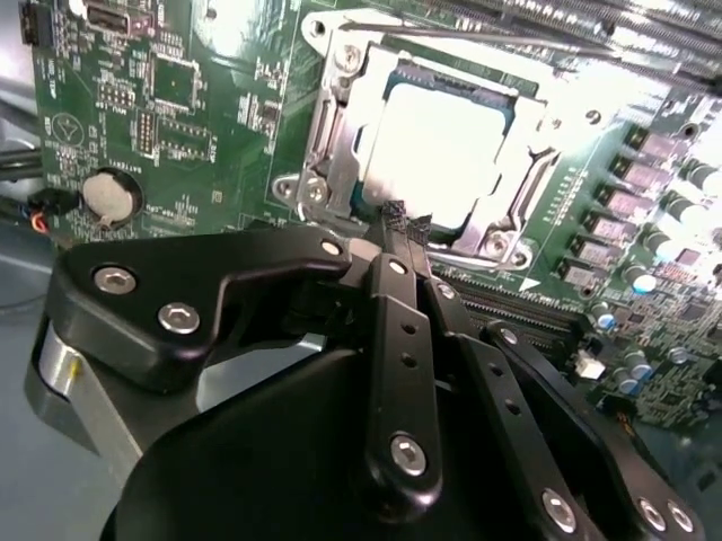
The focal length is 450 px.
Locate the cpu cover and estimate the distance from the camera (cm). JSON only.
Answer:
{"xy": [340, 125], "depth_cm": 15.0}

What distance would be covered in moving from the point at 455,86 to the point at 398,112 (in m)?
0.019

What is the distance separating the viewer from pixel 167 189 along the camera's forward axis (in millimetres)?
175

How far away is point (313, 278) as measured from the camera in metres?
0.105

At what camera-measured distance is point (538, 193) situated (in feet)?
0.510

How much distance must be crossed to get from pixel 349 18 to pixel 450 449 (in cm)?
12.6

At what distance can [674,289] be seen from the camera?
17.4 cm

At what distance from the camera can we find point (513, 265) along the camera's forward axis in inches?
6.87

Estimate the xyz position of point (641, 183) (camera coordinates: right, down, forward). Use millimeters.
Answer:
(95, -29, 148)

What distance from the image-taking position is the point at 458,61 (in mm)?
140

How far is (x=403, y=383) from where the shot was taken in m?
0.075

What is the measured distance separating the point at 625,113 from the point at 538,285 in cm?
6.9

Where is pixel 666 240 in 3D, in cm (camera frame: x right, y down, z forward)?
(10.9, -1.0, 15.7)

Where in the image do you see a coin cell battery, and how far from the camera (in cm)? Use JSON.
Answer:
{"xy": [107, 197], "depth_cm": 17.2}

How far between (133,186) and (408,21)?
11.8cm

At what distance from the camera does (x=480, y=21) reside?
0.135 metres

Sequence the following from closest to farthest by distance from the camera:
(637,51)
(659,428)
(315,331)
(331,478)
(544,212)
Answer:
(331,478), (315,331), (637,51), (544,212), (659,428)

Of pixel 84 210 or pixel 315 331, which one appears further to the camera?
pixel 84 210

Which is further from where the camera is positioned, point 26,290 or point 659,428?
point 659,428
